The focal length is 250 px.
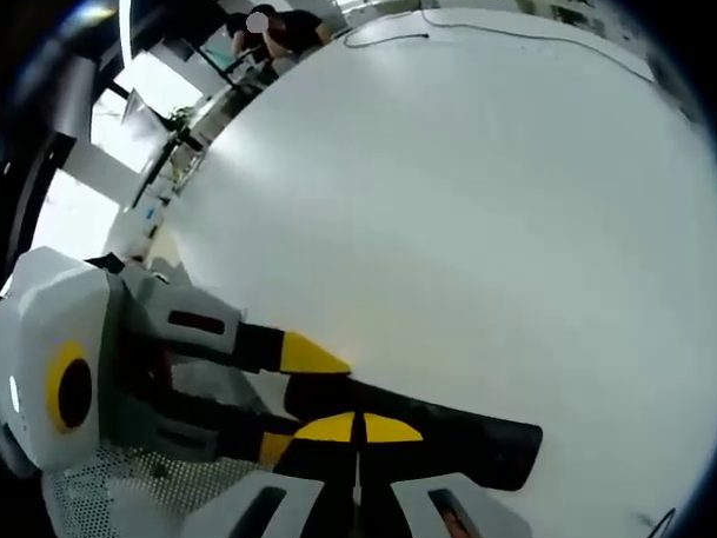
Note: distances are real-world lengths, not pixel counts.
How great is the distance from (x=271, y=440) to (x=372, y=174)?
0.209m

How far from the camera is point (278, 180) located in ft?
0.887

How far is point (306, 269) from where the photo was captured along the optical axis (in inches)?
7.56

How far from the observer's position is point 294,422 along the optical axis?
127 mm

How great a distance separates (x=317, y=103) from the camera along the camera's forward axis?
1.093 feet

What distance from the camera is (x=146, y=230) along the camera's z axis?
9.169 feet

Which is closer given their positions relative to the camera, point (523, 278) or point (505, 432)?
point (505, 432)

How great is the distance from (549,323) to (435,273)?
0.075 meters

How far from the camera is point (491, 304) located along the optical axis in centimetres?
12.4

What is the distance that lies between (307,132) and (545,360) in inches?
13.58

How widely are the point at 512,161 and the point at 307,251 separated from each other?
0.179 metres

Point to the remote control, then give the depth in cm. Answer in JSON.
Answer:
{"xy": [450, 443], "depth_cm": 9.6}

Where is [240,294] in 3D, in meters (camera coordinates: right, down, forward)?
(-0.113, 0.023, 0.219)

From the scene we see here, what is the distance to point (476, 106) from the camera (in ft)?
0.621

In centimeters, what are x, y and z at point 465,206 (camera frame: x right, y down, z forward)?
(7.2, -4.4, 15.4)

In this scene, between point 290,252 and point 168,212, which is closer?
point 290,252

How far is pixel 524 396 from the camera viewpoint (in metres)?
0.095

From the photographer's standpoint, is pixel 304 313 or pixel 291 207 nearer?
pixel 304 313
